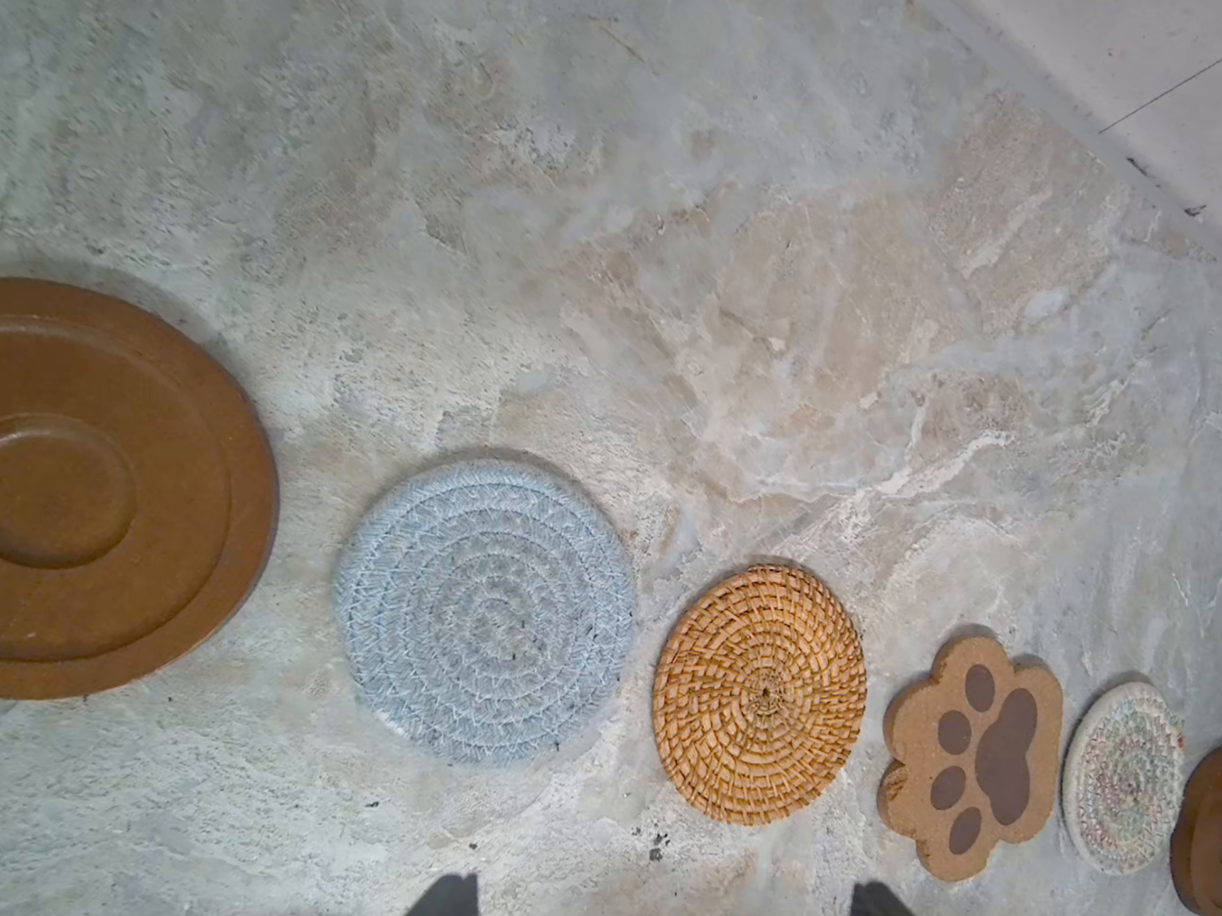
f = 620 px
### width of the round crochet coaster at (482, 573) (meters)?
0.10 m

